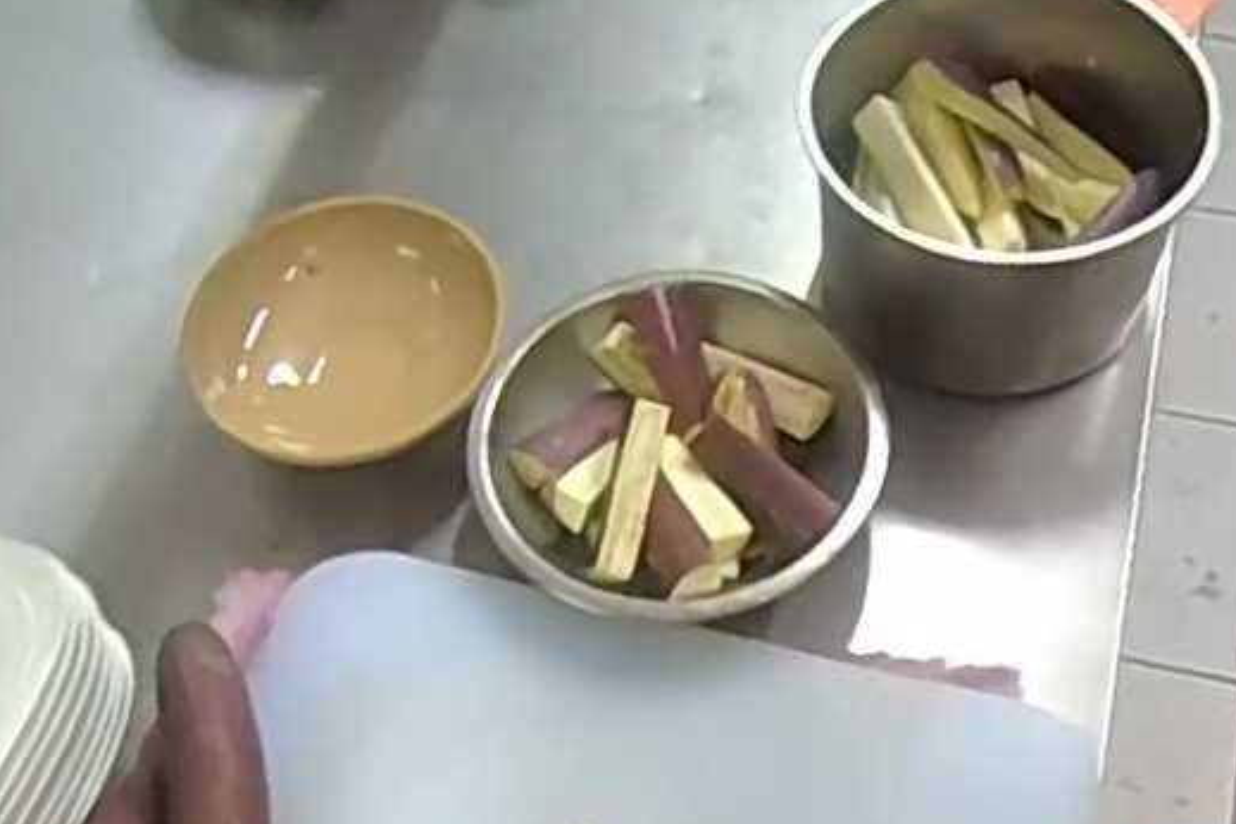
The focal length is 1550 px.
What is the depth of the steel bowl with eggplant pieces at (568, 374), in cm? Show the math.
Edge pixels: (463, 447), (890, 447)
Actual span ≈ 18.9 cm
Span in pixels = 890 - 463 = 427 px
Distance from the camera = focal length * actual span / span in pixels = 1550 * 18.9 / 427 = 68.6 cm
